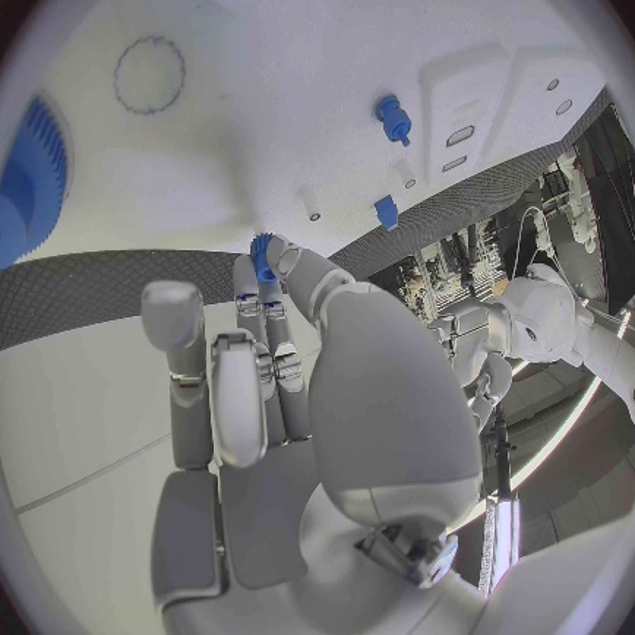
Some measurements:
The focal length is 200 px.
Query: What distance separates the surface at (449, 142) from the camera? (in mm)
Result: 107
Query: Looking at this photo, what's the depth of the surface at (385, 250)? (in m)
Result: 0.413
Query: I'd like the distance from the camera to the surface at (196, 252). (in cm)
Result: 14.3
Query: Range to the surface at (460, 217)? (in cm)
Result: 35.5
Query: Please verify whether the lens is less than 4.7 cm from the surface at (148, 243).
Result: Nope
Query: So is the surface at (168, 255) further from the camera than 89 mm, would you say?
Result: Yep
